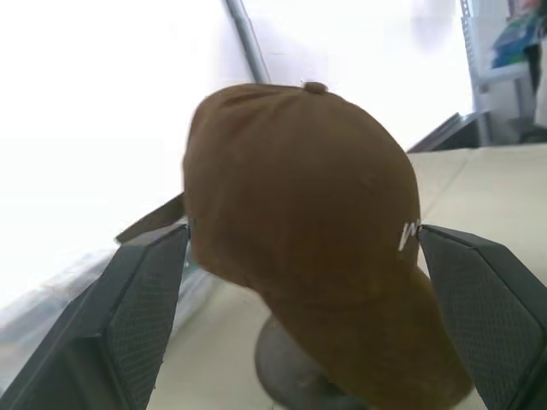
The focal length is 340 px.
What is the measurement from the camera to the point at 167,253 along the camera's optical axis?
86mm

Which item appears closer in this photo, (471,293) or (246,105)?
(471,293)

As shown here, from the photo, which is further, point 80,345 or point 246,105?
point 246,105

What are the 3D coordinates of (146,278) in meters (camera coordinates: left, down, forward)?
(0.027, 0.015, 0.072)

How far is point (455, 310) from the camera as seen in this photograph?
85mm

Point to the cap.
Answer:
[308, 223]

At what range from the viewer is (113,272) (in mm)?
68

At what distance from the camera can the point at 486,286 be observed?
73 millimetres

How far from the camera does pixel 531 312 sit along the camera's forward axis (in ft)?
0.20

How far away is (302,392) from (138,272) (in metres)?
0.25

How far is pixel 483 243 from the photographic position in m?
0.08

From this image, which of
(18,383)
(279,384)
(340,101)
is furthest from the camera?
(279,384)

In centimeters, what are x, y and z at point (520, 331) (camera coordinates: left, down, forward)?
(-4.6, 2.3, 6.3)

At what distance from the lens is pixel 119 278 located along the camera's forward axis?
6.7 centimetres

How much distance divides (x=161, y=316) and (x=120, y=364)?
1.8cm

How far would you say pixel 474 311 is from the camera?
7.7 centimetres
